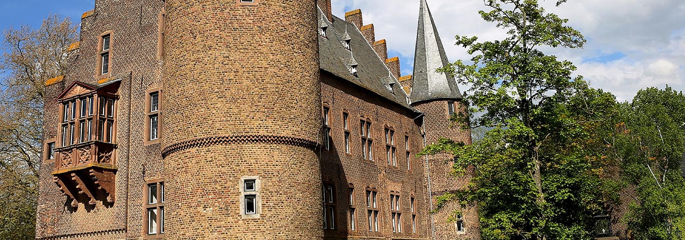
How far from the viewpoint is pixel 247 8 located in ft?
57.1

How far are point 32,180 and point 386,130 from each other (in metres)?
17.7

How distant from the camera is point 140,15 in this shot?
22.1 meters

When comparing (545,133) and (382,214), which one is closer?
(545,133)

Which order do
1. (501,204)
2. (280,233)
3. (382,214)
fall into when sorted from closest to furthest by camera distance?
(280,233) → (501,204) → (382,214)

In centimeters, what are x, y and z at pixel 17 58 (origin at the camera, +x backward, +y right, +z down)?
(-3288, -1701, -323)

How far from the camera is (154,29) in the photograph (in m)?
21.3

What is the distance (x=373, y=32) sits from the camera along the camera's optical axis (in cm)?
3332

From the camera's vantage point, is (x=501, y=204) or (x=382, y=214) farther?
(x=382, y=214)

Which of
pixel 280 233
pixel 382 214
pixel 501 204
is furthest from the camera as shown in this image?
pixel 382 214

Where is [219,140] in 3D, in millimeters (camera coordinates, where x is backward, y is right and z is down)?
(-16143, -3150, 537)

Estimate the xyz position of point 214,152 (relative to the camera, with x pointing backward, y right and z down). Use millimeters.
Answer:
(-16093, -3278, 830)

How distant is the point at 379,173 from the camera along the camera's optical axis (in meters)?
24.9

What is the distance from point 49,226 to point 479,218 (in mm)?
15917

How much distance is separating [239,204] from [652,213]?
20.3 m

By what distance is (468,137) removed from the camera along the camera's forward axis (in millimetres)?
28218

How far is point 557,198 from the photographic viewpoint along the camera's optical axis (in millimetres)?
17797

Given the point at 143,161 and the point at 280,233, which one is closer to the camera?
the point at 280,233

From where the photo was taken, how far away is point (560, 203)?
19.5m

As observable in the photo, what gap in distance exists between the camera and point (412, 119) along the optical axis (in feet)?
95.7

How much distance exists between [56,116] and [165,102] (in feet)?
24.9

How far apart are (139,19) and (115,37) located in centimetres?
126

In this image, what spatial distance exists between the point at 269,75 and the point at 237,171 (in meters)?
2.76
